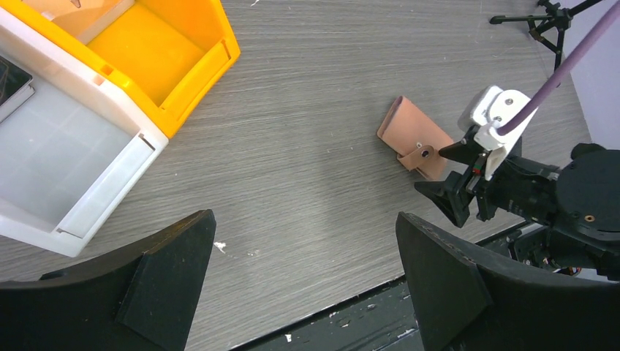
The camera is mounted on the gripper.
What distance separates the card holder seen at [414, 133] from the camera, in millimeters?
424
How far is the point at [461, 134] beyond the point at [108, 145] as seen from the camera, in millimeters?
201
I want the one farther from the camera, the point at [349, 248] or the point at [499, 297].
point at [349, 248]
Which is nearer to us in this shot, the point at [44, 251] or the point at [321, 289]?
point at [44, 251]
Kindly provide the distance between the card holder seen at [414, 133] and the point at [108, 145]. Report lengths in millimeters.
355
Less than 200 millimeters from the camera: is that where the point at [414, 210] is?
no
